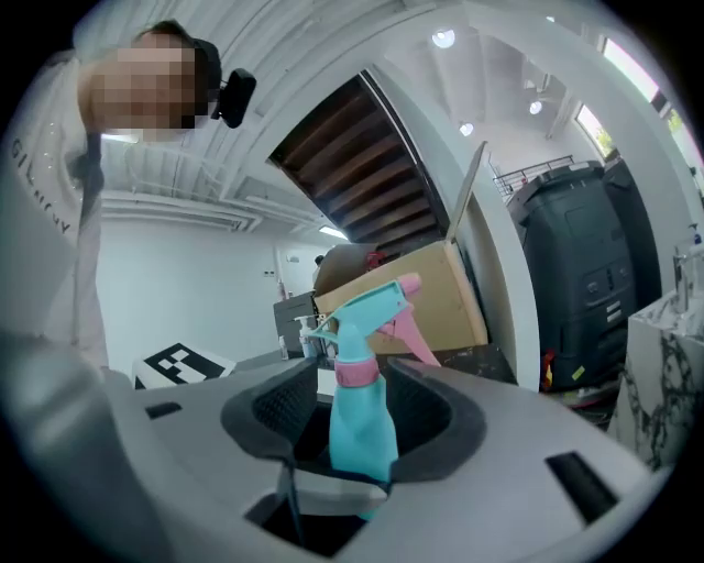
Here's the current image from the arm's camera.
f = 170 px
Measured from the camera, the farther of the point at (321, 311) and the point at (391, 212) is the point at (391, 212).
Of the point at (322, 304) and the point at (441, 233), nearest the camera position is the point at (322, 304).
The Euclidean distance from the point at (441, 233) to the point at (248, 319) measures 9.7 ft.
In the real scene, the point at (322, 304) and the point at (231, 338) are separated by 6.9 ft, point to point.
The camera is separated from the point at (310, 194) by 6.1 ft.
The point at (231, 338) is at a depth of 6.3 ft.
